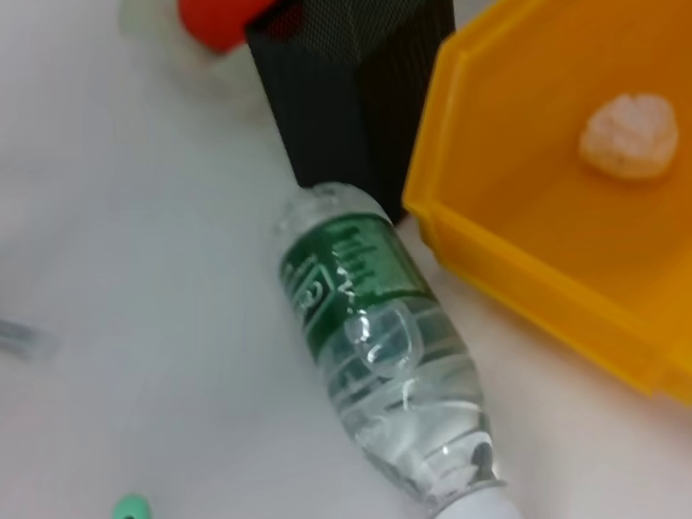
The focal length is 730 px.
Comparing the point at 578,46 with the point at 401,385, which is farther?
the point at 578,46

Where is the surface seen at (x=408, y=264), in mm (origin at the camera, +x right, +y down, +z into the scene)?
(27, 2, 315)

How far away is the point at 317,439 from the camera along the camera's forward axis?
324mm

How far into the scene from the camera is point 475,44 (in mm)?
290

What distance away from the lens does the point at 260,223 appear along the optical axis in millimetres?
414

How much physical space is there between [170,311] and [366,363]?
0.145m

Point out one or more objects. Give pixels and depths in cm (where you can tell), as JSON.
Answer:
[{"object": "pen holder", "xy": [353, 75], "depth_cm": 31.2}, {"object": "bin", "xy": [535, 246]}]

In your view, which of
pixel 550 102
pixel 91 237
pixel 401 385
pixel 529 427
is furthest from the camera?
pixel 91 237

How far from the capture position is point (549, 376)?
1.051 feet

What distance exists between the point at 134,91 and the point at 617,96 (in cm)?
32.2

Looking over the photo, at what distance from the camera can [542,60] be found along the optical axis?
32.1 cm

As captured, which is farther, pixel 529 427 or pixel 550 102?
pixel 550 102

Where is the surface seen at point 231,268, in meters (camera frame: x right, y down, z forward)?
(-0.062, 0.005, 0.396)

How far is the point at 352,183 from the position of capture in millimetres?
379

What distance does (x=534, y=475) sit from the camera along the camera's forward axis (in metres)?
0.295

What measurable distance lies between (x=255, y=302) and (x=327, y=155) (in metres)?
0.084

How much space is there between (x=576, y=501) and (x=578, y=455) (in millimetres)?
19

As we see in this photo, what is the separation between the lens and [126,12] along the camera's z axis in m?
0.492
